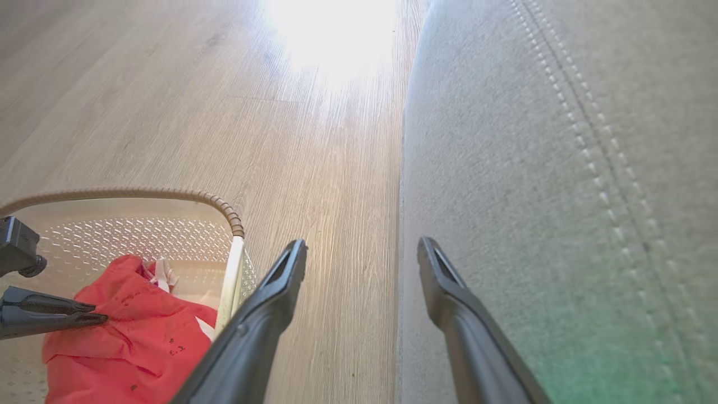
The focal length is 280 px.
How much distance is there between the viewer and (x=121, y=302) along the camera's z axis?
307 mm

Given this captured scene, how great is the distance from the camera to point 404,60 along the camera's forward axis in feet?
2.335

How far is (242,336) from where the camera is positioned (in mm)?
66

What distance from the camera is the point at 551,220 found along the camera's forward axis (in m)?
0.108

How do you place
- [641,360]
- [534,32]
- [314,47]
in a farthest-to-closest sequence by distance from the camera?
[314,47] > [534,32] > [641,360]

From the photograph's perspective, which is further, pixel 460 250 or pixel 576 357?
pixel 460 250

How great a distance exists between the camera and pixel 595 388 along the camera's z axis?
0.079 m

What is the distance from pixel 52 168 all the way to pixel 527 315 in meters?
0.747

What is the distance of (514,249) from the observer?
120 mm

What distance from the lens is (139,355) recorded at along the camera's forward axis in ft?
0.953

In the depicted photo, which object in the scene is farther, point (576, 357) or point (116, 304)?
point (116, 304)

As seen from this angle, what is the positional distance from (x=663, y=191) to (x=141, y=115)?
0.750 meters

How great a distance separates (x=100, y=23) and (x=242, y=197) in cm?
80.1

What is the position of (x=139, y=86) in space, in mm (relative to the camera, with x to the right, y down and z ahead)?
(-493, -260, 615)

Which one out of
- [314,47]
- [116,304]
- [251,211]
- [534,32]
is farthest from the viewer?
[314,47]

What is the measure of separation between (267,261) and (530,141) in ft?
1.212

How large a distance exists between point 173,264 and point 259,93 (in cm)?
40.4

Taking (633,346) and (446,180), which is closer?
(633,346)

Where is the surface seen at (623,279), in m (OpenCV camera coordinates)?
(0.082, 0.024, 0.083)

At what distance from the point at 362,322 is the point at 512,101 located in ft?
1.066

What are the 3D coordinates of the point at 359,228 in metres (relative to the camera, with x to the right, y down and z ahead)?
(0.002, 0.043, 0.451)

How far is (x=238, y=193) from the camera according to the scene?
47.2 cm

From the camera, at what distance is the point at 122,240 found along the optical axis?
13.16 inches
